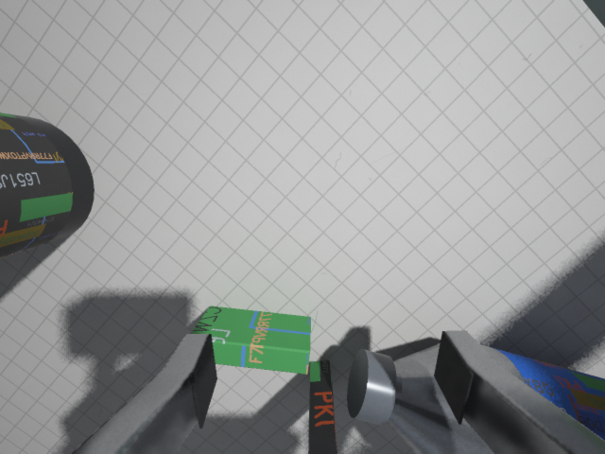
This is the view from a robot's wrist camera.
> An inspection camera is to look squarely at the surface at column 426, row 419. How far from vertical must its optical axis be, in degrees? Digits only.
35
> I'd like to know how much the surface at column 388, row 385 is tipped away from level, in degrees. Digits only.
44
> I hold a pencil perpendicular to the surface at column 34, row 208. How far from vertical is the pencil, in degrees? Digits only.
90
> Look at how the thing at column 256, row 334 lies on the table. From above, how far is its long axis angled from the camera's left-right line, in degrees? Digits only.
6
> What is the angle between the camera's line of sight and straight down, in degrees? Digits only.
13
